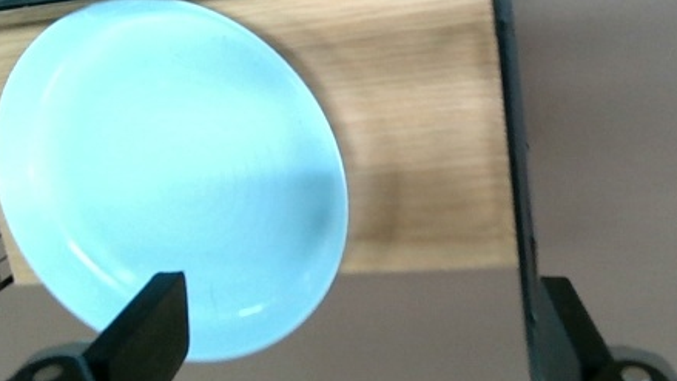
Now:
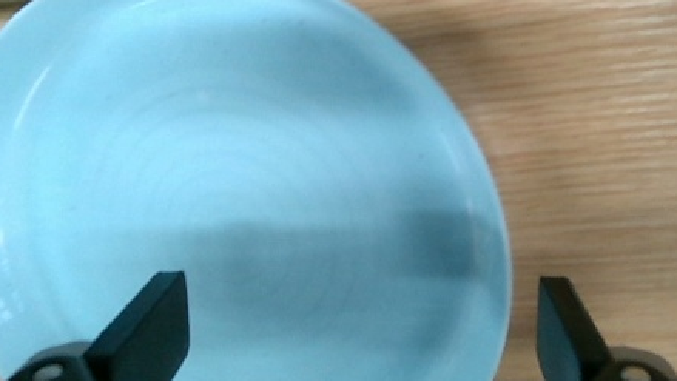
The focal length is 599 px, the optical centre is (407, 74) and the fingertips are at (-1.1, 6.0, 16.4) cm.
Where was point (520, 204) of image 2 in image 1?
[363, 153]
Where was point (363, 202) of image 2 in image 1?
[265, 153]
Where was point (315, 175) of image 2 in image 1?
[236, 135]
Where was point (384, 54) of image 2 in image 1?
[273, 62]
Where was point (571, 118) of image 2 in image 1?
[391, 98]
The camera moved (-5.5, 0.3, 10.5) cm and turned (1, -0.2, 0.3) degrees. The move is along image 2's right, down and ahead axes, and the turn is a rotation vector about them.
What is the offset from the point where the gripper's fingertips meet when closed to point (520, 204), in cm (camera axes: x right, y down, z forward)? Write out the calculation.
Same point in image 1: (363, 153)
Lens distortion: small
With the camera's turn undone = (363, 153) rotated by (-1, 0.2, -0.3) degrees = (365, 164)
Disparity in x = 365 − 520 = -155 px
Pixels from centre = 365 − 407 = -42 px
Depth = (focal length × move right − pixels from centre × move ahead) ÷ disparity = (599 × (-5.5) − (-42) × 10.5) ÷ (-155) = (-3294.5 − (-441)) ÷ (-155) = -2853.5 ÷ (-155) = 18.4 cm
Right of the camera = (x − centre x) × depth ÷ focal length = (520 − 407) × 18.4 ÷ 599 = 3.5 cm
Down from the camera = (y − centre y) × depth ÷ focal length = (204 − 74) × 18.4 ÷ 599 = 4.0 cm
From the fingertips = (right, down, depth) − fingertips = (3.5, 4.0, 18.4) − (-1.1, 6.0, 16.4) = (4.6, -2.0, 2.0) cm
Would closing now pinch that exact spot? no
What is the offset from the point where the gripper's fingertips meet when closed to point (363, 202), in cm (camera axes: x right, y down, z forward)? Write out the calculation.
Same point in image 1: (265, 153)
Lens distortion: small
With the camera's turn undone = (265, 153) rotated by (-1, 0.2, -0.3) degrees = (267, 164)
Disparity in x = 267 − 363 = -96 px
Pixels from centre = 267 − 407 = -140 px
Depth = (focal length × move right − pixels from centre × move ahead) ÷ disparity = (599 × (-5.5) − (-140) × 10.5) ÷ (-96) = (-3294.5 − (-1470)) ÷ (-96) = -1824.5 ÷ (-96) = 19.0 cm
Right of the camera = (x − centre x) × depth ÷ focal length = (363 − 407) × 19.0 ÷ 599 = -1.4 cm
Down from the camera = (y − centre y) × depth ÷ focal length = (202 − 74) × 19.0 ÷ 599 = 4.1 cm
From the fingertips = (right, down, depth) − fingertips = (-1.4, 4.1, 19.0) − (-1.1, 6.0, 16.4) = (-0.3, -1.9, 2.6) cm
Would closing now pinch that exact spot? no
